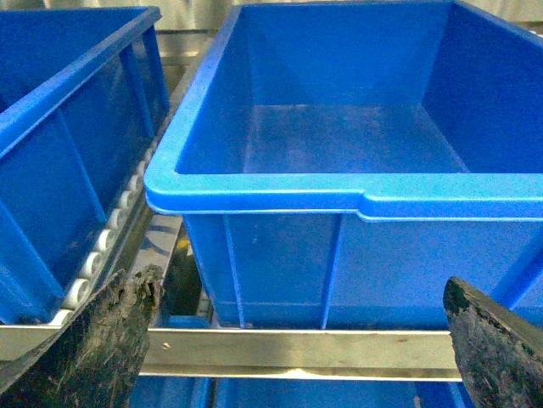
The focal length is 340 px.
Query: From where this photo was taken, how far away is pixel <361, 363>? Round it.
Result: approximately 11 inches
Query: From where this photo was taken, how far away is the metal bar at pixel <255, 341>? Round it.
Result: approximately 11 inches
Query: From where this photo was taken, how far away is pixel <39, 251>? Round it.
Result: approximately 11 inches
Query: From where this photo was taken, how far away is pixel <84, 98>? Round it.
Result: approximately 14 inches
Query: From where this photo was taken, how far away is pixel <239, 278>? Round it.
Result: approximately 10 inches
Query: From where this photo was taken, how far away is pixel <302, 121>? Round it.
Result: approximately 23 inches
